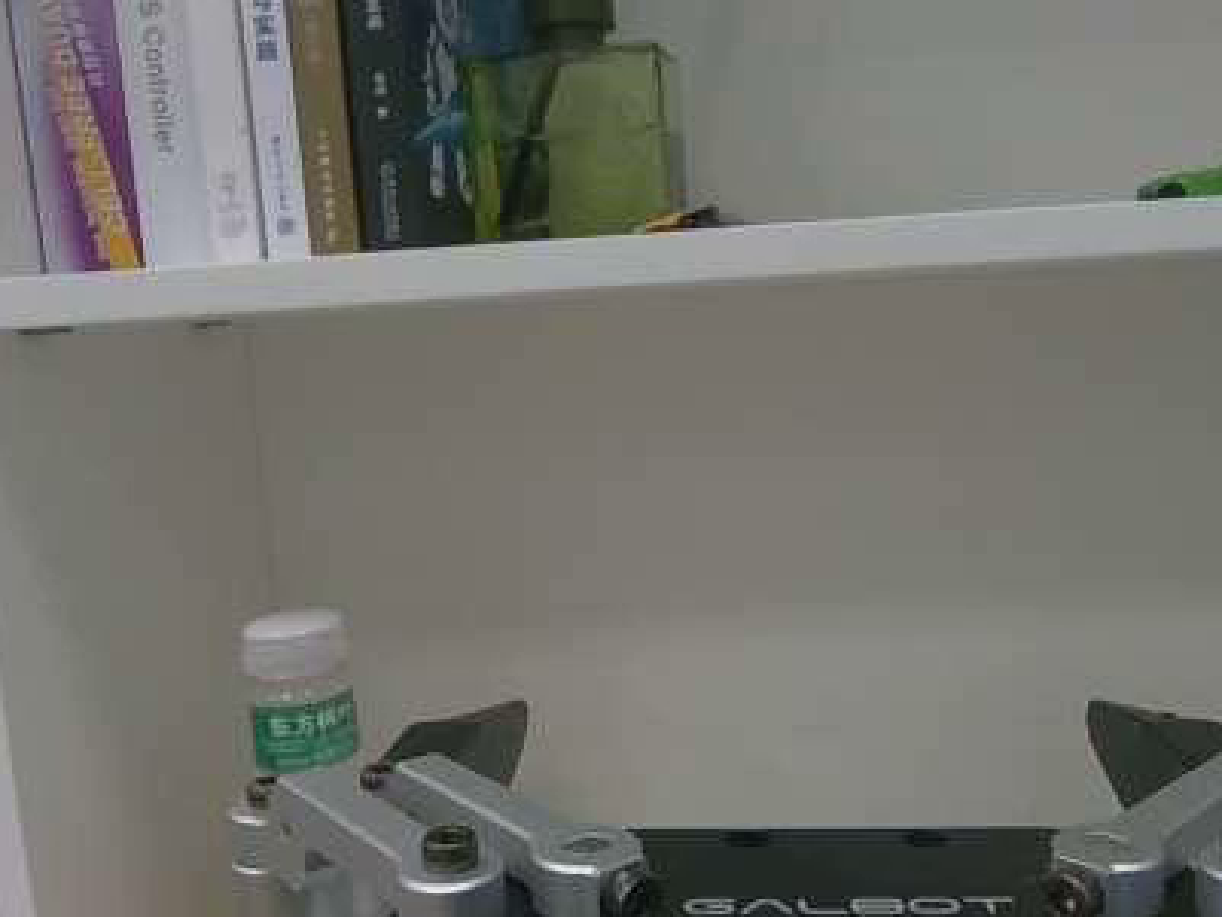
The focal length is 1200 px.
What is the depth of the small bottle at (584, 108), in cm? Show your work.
True span ≈ 9.3 cm
Edge pixels: (472, 116), (679, 103)
Span in pixels = sqrt((679 - 472)^2 + (116 - 103)^2) = 207 px
Depth = focal length * true span / span in pixels = 1200 * 9.3 / 207 = 53.9 cm
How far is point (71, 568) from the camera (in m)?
0.497
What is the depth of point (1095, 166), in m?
0.643
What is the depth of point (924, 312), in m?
0.655
